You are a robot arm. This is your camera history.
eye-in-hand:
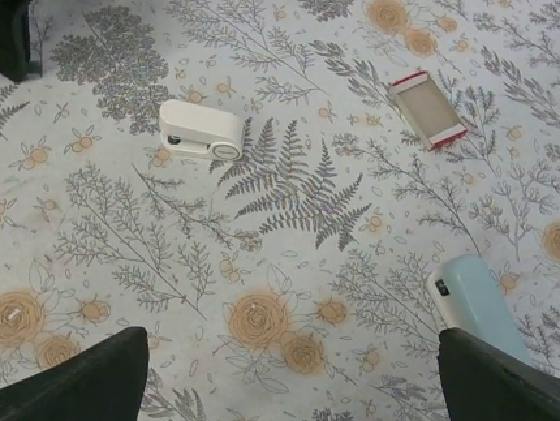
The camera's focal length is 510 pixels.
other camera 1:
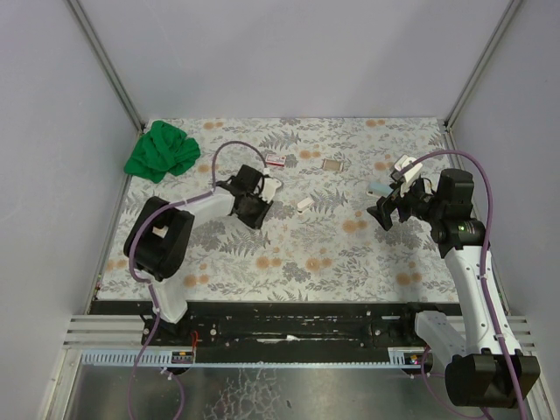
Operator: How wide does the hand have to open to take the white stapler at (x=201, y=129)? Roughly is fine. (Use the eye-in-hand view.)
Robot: roughly 4cm
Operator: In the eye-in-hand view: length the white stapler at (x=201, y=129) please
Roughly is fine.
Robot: roughly 6cm
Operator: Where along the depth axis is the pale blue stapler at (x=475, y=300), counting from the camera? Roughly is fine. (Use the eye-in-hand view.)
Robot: roughly 35cm
